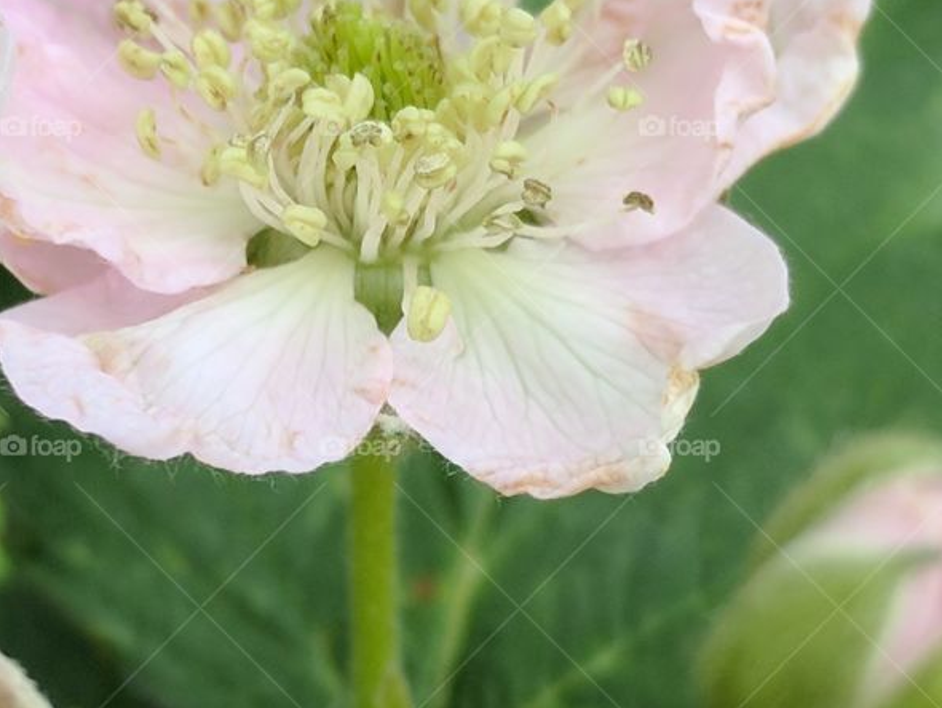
- camera range to the flower center: 99 millimeters.
- Euclidean the pink-edged petal at (x=206, y=369)–the pale pink flower at (x=380, y=143): 10 millimeters.
